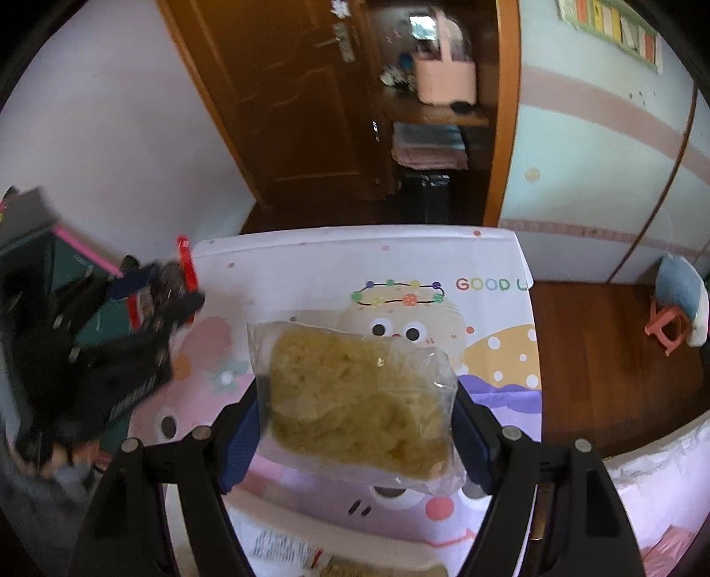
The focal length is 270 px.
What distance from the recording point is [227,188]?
1.306 m

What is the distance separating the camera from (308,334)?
0.345 feet

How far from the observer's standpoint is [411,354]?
0.321ft

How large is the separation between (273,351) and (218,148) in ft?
5.054

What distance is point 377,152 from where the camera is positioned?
1183mm

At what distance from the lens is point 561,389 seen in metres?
0.799

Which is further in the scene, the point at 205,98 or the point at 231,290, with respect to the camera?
the point at 205,98

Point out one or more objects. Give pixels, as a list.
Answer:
- small pink stool [666,323]
- blue cushion [679,289]

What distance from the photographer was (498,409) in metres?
0.268

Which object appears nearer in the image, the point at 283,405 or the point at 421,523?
the point at 283,405

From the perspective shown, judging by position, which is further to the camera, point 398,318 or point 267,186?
point 267,186

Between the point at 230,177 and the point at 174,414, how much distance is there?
4.560 ft

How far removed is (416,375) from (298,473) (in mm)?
268

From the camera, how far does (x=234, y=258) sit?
480 mm

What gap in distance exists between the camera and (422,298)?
0.361 m

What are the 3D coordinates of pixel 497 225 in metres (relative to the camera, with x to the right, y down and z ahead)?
(0.470, -0.268, 0.789)

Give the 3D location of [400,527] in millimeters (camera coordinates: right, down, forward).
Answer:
(49, 246, 223)

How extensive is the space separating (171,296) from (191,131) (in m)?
1.328
